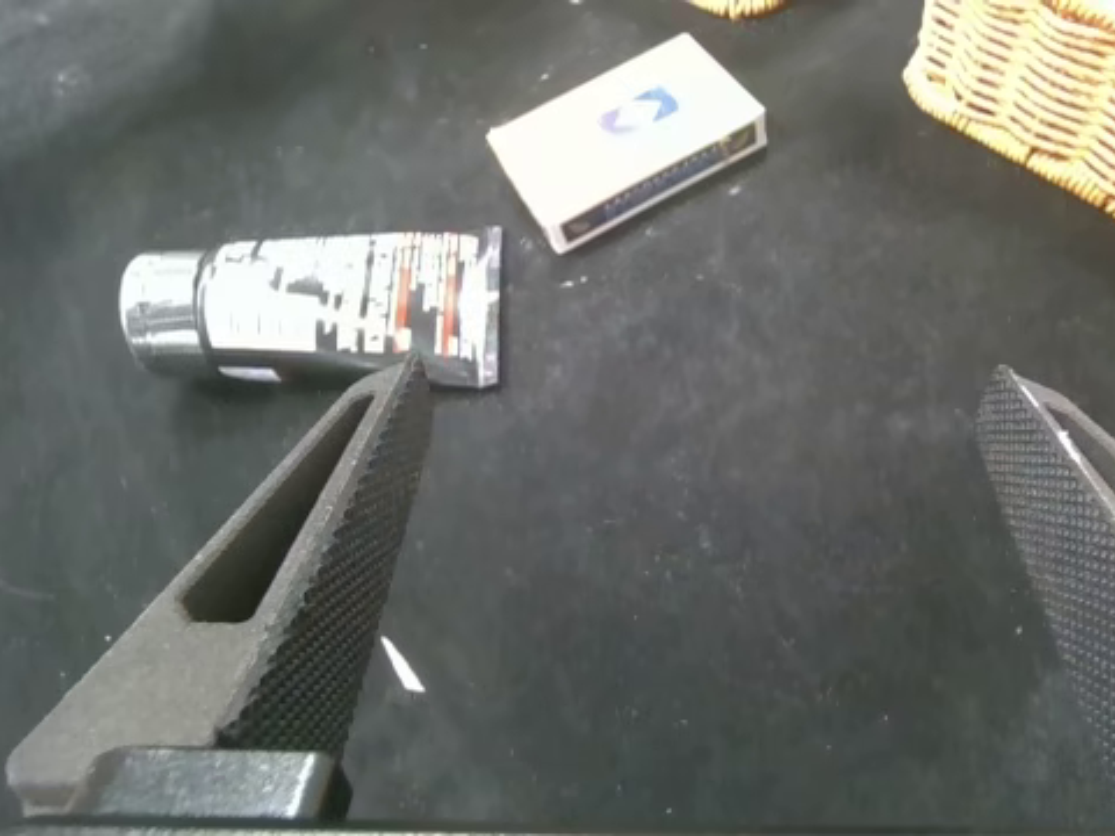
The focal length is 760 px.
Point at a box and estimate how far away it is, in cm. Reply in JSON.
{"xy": [660, 124], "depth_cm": 29.4}
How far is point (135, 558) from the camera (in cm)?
26.3
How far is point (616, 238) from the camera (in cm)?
29.3
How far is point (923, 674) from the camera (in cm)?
20.3
